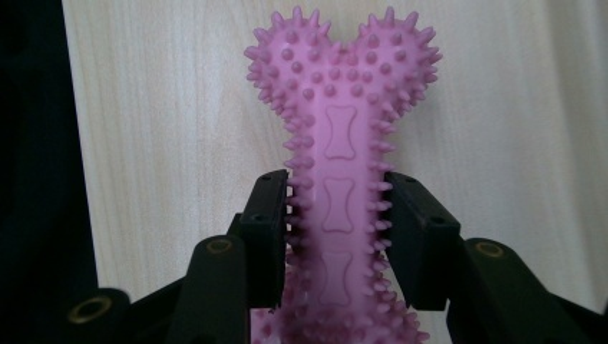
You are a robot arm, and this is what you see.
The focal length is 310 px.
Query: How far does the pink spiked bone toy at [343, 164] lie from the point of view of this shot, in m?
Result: Roughly 0.075 meters from the viewpoint.
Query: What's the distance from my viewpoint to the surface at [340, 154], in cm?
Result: Depth: 7.5 centimeters.
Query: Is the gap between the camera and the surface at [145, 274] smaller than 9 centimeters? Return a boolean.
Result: false
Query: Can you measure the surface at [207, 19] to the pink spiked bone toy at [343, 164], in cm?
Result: 9.9 centimeters
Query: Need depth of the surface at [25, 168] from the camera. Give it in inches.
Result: Depth: 7.1 inches.
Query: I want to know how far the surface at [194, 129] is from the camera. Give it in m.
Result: Roughly 0.132 meters from the viewpoint.
